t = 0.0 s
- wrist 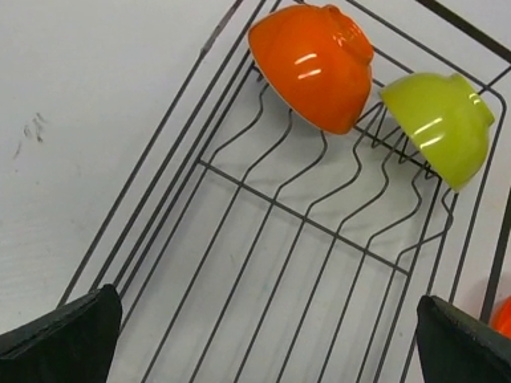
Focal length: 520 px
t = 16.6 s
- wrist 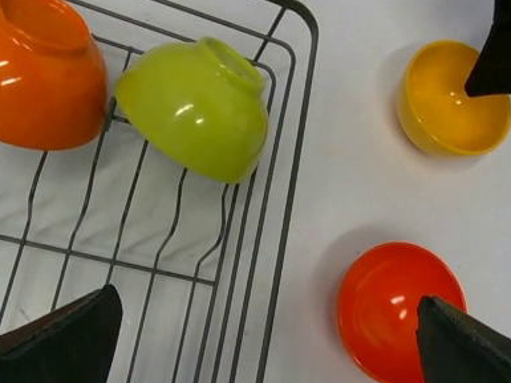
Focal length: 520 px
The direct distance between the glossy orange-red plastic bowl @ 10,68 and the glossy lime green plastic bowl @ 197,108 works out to 10.7 centimetres.
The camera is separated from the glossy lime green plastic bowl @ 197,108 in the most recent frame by 32.1 centimetres.
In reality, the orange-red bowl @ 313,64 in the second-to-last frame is 10.2 centimetres wide.
